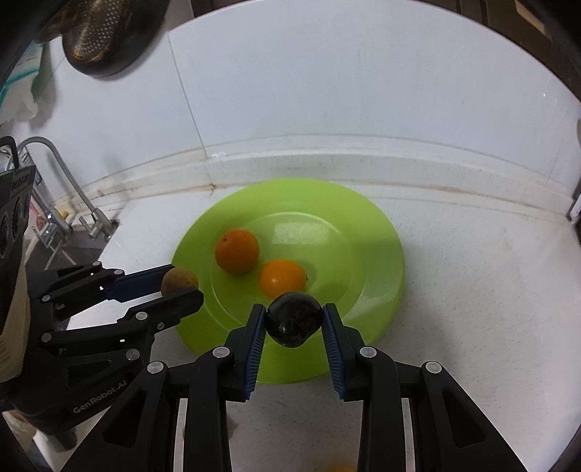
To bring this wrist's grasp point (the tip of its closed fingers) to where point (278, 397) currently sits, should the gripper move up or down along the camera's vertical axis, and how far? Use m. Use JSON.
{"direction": "down", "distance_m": 0.072}

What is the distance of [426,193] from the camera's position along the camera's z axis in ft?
0.831

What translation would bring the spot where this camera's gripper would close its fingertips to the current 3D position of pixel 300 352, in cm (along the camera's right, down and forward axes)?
(0.4, 3.6, 1.8)

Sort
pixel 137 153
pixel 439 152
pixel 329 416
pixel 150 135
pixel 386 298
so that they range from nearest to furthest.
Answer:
pixel 329 416 → pixel 386 298 → pixel 439 152 → pixel 150 135 → pixel 137 153

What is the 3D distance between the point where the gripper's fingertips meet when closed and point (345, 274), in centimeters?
7.6

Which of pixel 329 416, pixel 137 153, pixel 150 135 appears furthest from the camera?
pixel 137 153

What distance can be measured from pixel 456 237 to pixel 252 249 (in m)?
0.221

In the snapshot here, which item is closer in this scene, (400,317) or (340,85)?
(400,317)

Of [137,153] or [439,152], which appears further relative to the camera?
[137,153]

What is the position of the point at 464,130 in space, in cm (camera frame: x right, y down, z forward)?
(21.8, -15.2, 19.2)

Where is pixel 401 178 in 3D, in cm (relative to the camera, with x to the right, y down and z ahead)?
(14.1, -9.4, 25.8)

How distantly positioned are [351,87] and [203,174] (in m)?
0.232

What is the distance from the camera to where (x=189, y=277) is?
0.153 meters

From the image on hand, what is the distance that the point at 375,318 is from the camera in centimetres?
15.0

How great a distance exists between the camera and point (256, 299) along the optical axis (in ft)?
0.613

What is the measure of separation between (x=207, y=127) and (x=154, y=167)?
0.133 metres

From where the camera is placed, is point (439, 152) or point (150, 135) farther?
point (150, 135)

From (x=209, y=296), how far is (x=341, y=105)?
0.245 m

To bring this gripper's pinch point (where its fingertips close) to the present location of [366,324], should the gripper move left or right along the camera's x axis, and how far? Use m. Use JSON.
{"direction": "right", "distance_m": 0.051}

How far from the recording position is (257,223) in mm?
242

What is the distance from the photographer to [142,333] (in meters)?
0.093

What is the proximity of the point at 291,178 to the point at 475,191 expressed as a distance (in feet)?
0.890

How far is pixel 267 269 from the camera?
174mm

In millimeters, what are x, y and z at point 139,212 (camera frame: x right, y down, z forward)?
(-265, -63, 315)

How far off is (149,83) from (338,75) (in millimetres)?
244

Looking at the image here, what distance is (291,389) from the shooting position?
141 millimetres

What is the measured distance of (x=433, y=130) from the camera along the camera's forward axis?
0.207 m
